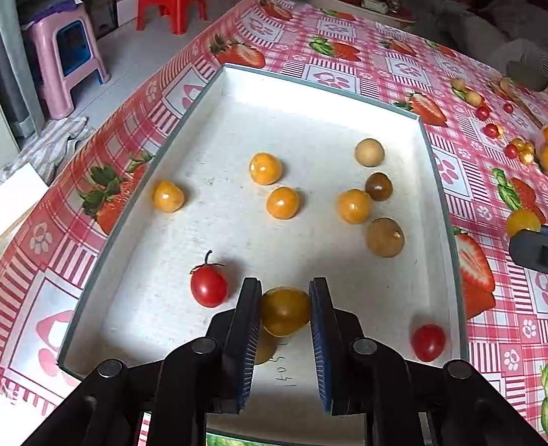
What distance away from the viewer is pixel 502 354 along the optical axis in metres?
0.174

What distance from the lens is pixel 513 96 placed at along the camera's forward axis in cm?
48.9

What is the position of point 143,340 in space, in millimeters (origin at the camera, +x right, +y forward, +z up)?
(-74, 154, -67)

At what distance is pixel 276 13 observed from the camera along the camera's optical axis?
49.1 cm

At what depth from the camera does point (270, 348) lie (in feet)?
0.480

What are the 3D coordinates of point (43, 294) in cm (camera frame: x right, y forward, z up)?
(-13.6, 14.2, -4.4)

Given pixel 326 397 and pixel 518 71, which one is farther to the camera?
pixel 518 71

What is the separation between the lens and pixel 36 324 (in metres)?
0.133

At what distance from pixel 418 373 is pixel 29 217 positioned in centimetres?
18.1

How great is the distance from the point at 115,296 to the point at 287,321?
0.369ft

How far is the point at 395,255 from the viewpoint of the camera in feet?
0.648

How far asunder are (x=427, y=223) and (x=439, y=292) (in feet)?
0.212

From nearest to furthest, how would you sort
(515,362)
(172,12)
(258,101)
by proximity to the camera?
1. (515,362)
2. (258,101)
3. (172,12)

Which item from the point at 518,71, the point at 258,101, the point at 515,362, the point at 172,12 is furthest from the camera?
the point at 172,12

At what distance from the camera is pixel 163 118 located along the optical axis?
24.7 cm

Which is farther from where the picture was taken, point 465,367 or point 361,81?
point 361,81

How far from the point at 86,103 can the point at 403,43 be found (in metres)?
1.288

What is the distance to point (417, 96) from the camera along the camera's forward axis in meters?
0.376

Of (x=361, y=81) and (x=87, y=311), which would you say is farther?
(x=361, y=81)

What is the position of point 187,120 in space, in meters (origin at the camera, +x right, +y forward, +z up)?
(-0.068, 0.226, 0.079)

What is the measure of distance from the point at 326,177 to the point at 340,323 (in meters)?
0.171

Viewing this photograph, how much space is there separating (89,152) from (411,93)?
1.320ft

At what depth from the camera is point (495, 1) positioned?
2.138 metres
